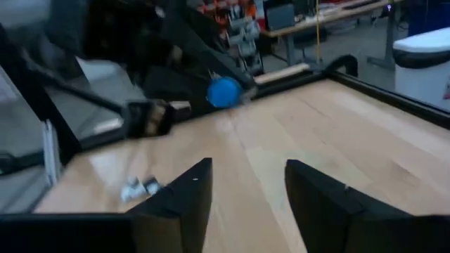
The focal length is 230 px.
**Question:** do i go right to grab the blue cap? Reply YES or NO.
**Answer:** NO

**Question:** What distance along the pointing axis separates the jaws from the blue cap (inches)? Round it.
**Answer:** 2 inches

